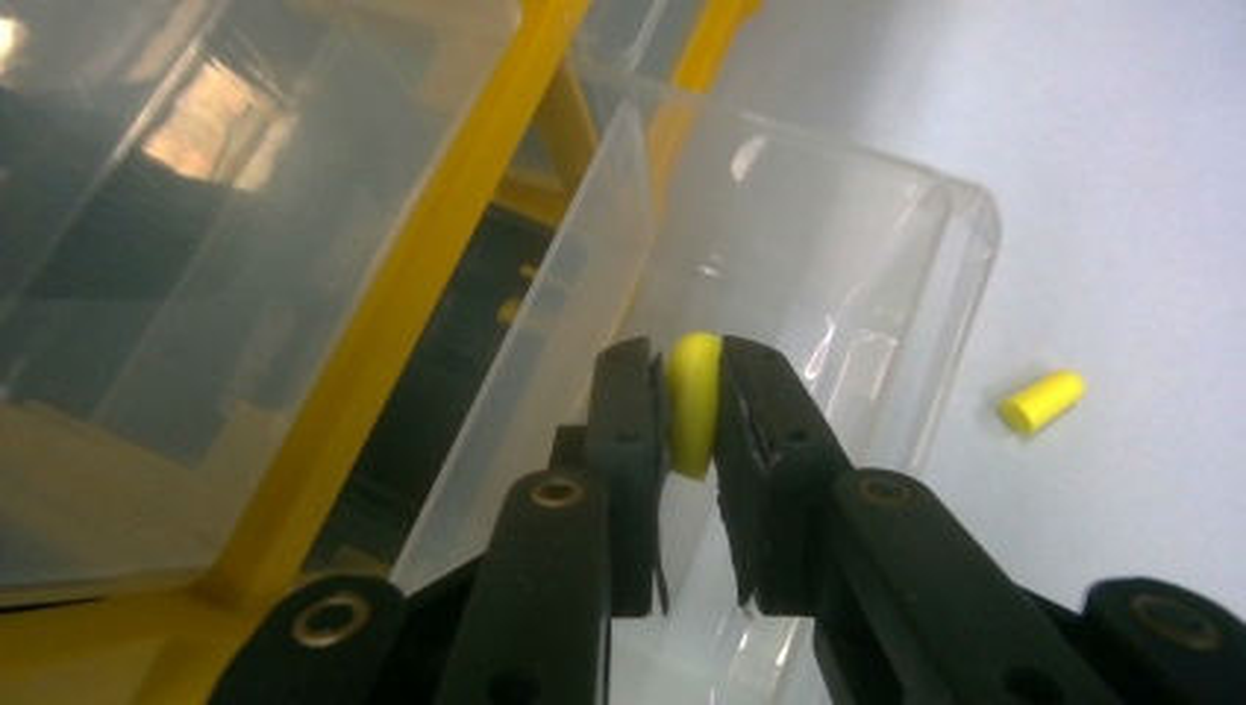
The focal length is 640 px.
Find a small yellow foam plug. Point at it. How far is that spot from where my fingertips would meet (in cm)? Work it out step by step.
Where the fingertips would meet: at (681, 389), depth ≈ 11.2 cm
Small yellow foam plug: at (1044, 400), depth ≈ 19.4 cm
Forward = object depth - fingertip depth = 19.4 - 11.2 = 8.2 cm
Right of the fingertips ≈ 11.9 cm
Down from the fingertips ≈ 0.9 cm
Straight-line distance = √(forward² + right² + down²) = √(8.2² + 11.9² + 0.9²) = 14.5 cm
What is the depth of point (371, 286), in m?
0.107
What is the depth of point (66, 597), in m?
0.076
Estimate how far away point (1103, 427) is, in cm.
19.9
